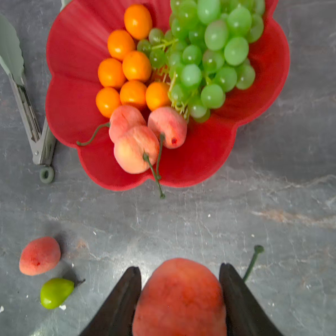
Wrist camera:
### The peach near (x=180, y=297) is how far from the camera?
72 mm

